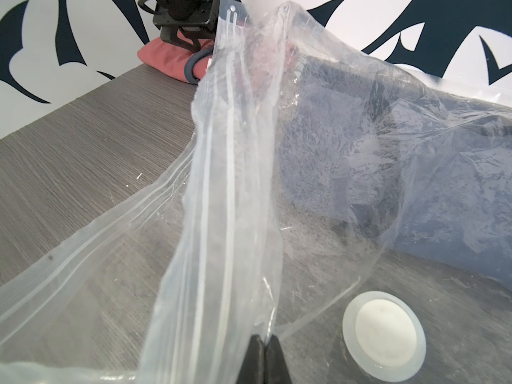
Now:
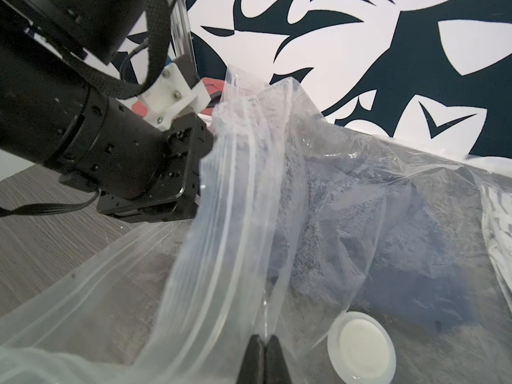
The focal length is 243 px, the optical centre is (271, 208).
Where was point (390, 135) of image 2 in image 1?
[436, 82]
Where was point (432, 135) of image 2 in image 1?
[492, 81]
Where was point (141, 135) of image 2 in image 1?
moved
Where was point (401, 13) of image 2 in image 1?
out of view
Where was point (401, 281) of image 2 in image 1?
[437, 254]
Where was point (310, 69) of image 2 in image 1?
[341, 0]
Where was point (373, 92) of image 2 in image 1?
[419, 26]
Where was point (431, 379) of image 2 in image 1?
[470, 370]
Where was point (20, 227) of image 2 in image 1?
[25, 184]
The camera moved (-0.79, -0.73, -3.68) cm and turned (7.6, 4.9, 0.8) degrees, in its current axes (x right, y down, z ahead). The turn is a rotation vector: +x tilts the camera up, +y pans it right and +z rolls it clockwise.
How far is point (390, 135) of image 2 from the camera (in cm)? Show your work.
Match in image 1: (436, 82)
Lens distortion: small, but non-square pixels can throw off triangulation
Depth: about 46.0 cm
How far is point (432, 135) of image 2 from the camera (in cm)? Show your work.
Match in image 1: (492, 81)
Lens distortion: small, but non-square pixels can throw off triangulation
Depth: about 42.4 cm
